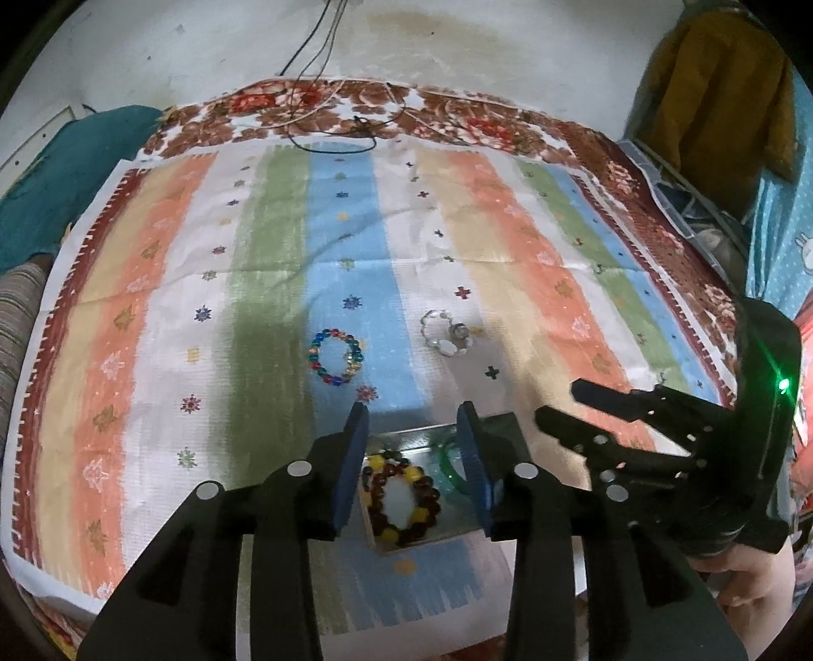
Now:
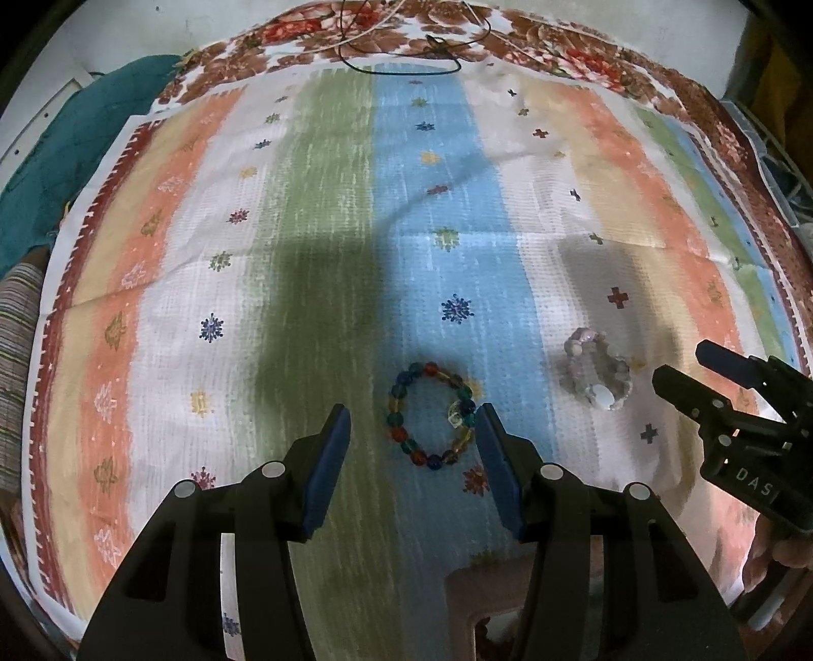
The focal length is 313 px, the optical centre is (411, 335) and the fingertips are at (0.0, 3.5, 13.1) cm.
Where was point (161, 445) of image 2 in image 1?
[159, 387]
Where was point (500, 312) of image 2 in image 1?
[378, 303]
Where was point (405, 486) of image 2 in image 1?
[320, 395]
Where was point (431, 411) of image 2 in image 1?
[335, 353]
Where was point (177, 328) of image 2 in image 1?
[178, 313]
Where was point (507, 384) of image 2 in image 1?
[381, 340]
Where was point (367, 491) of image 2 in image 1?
[297, 399]
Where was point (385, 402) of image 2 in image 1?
[308, 349]
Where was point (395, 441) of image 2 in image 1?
[314, 369]
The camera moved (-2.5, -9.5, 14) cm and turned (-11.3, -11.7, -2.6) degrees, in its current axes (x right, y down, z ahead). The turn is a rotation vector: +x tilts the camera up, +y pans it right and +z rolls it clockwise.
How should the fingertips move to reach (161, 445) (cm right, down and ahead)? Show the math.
Same point in image 1: (159, 387)
Lens distortion: too large to triangulate
Depth ~ 16.6 cm
Right of the camera ~ -18.6 cm
Down from the camera ~ 8.1 cm
From the fingertips = (right, down, depth) - fingertips = (-18.6, 8.1, 16.6) - (0.0, 3.5, 13.1) = (-18.6, 4.6, 3.5) cm
Between the fingers? no
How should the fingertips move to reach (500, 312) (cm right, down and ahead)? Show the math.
Same point in image 1: (378, 303)
Lens distortion: small
Corrected for the turn = (378, 303) rotated by (11.3, 11.7, 2.6) degrees = (445, 238)
Parallax in y = 238 - 312 = -74 px
Pixels from centre = 238 - 335 = -97 px
Depth = (focal length * move down - pixels from centre * move ahead) / parallax = (313 * (-9.5) - (-97) * 14) / (-74) = (-2973.5 - (-1358)) / (-74) = -1615.5 / (-74) = 21.8 cm
Right of the camera ~ 6.4 cm
Down from the camera ~ -1.6 cm
From the fingertips = (right, down, depth) - fingertips = (6.4, -1.6, 21.8) - (0.0, 3.5, 13.1) = (6.4, -5.1, 8.7) cm
Between the fingers? no
